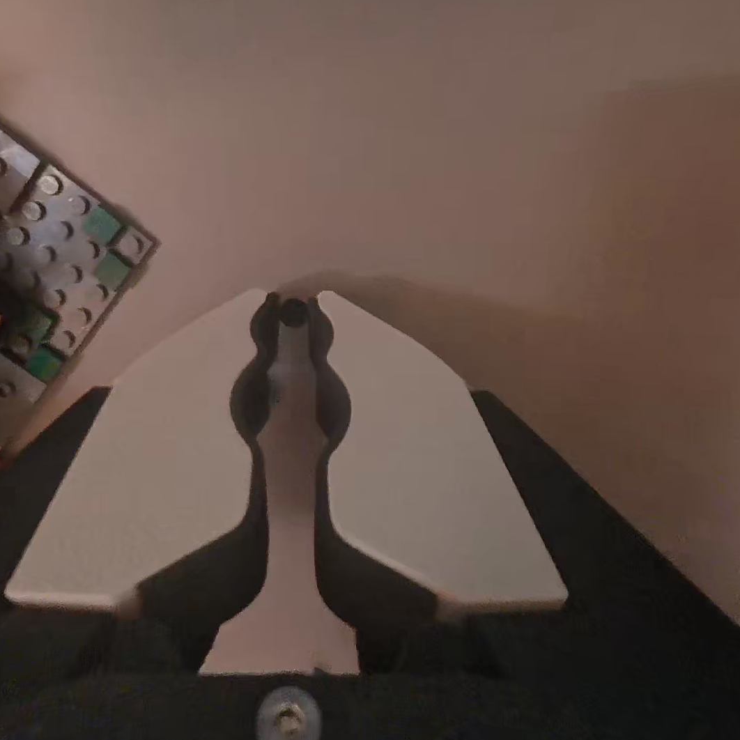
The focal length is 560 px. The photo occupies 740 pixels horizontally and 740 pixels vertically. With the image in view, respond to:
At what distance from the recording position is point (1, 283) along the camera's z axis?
13.1cm

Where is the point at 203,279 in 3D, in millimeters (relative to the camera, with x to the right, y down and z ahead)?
(-46, -24, 145)

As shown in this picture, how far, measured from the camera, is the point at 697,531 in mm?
187

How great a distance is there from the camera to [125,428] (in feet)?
0.268

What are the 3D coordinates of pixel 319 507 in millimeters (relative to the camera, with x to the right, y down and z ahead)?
(-8, 18, 75)

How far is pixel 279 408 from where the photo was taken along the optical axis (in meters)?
0.159

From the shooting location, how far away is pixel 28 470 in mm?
73

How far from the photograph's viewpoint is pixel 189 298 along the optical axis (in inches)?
5.74

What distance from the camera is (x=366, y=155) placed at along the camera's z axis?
0.461 ft

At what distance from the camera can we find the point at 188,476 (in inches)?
3.00

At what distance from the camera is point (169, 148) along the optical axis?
133mm

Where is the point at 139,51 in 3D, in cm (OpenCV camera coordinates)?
(-5.7, -7.7, 12.5)
